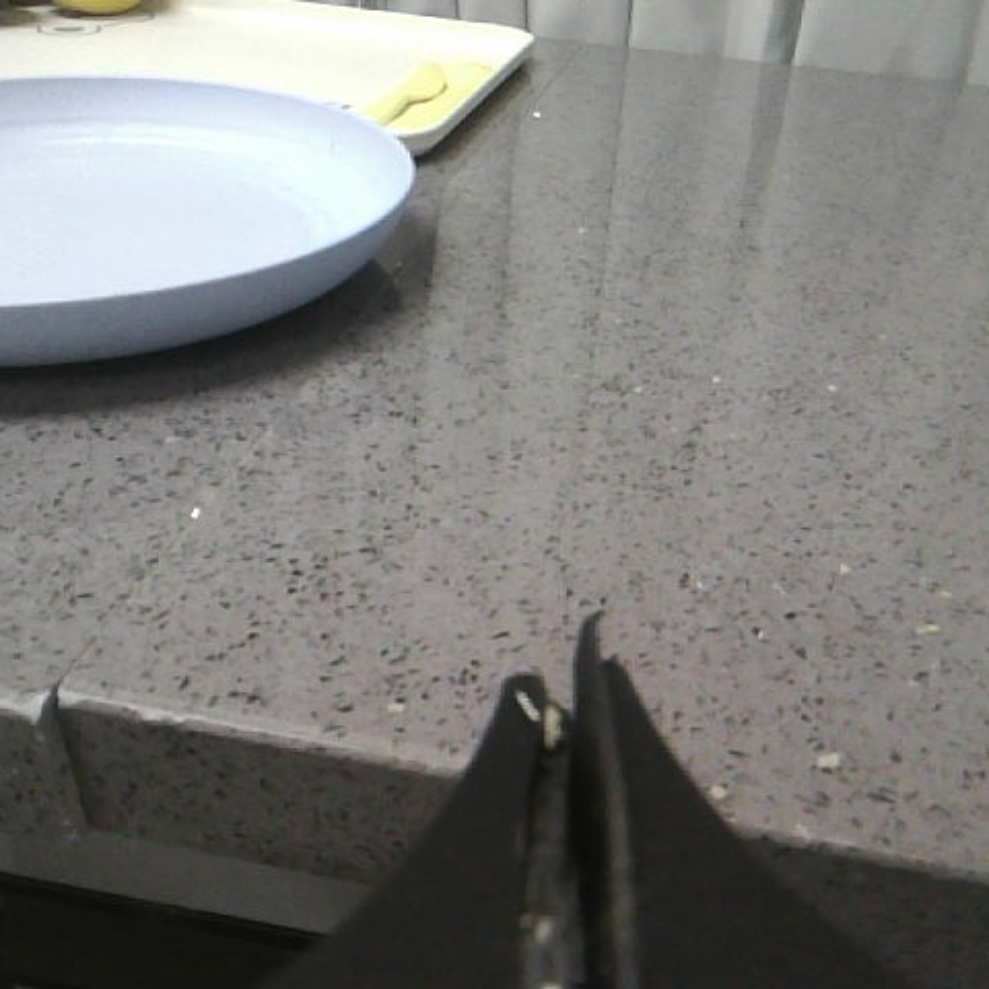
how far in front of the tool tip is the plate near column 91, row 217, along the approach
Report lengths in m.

approximately 0.274 m

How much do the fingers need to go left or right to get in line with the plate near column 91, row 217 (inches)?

6.6 in to the left

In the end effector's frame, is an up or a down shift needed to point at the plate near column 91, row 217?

up

